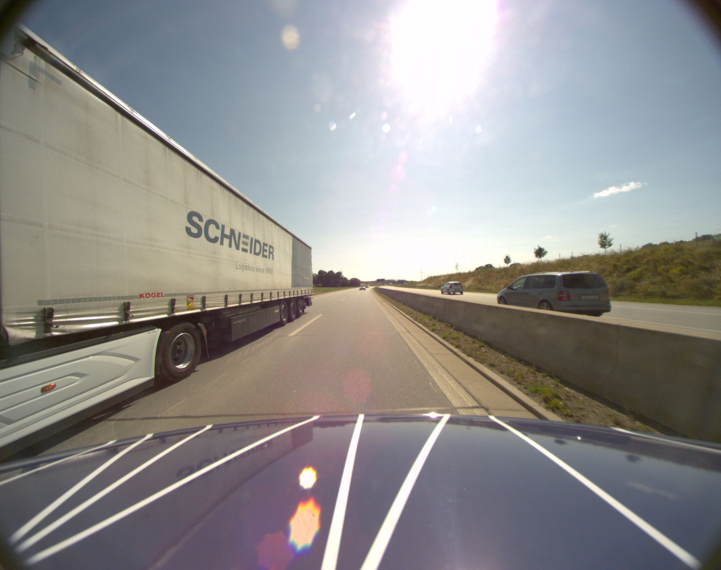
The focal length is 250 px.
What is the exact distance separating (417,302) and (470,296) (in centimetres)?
1223

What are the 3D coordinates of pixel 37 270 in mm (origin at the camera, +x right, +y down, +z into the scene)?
(-3118, -167, 2431)

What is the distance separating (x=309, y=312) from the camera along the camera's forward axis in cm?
1583

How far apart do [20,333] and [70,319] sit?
0.37m

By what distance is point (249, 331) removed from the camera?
6.87 m

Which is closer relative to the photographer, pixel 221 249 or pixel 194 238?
pixel 194 238

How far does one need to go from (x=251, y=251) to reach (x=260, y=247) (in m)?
0.69

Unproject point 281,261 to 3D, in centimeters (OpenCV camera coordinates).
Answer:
(-311, -101, 974)

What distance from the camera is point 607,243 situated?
29.8 metres

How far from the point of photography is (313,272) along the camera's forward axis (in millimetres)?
15610

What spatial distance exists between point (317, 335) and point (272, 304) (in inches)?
99.3

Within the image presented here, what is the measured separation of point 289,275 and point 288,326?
2135mm

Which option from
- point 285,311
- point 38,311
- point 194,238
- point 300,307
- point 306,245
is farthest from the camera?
point 306,245

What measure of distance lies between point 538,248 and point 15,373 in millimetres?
50695

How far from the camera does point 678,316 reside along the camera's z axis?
5.07m

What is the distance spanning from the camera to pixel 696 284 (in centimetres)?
512

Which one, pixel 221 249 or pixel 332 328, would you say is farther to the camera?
pixel 332 328

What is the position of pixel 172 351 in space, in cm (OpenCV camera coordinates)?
(-306, 104, 410)

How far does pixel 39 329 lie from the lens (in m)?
2.43

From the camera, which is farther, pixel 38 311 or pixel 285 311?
pixel 285 311

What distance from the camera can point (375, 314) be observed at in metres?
13.8

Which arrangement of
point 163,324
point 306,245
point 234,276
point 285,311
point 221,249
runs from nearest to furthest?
point 163,324 → point 221,249 → point 234,276 → point 285,311 → point 306,245

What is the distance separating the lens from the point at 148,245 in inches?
145
